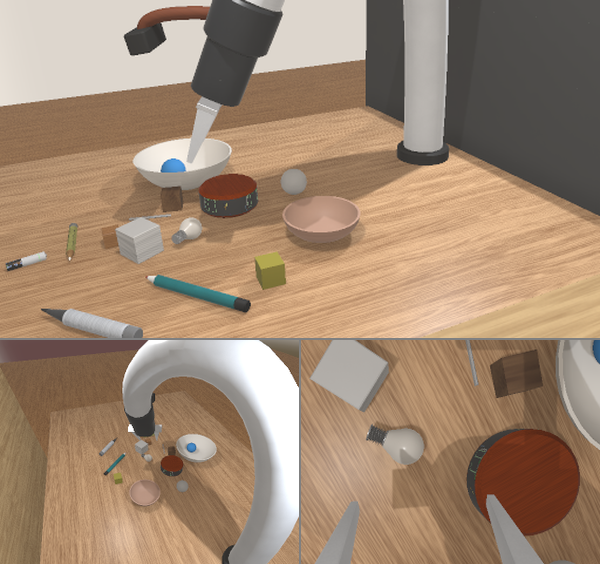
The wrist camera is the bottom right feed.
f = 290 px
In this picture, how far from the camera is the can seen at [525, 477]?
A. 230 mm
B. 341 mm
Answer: A
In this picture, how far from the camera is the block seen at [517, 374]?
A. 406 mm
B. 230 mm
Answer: B
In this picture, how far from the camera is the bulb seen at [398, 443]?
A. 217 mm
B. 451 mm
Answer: A
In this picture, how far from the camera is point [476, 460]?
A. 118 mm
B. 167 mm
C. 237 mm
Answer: C
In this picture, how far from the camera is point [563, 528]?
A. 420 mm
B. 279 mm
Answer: B
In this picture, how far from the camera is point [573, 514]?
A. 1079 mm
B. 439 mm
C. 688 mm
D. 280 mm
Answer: D
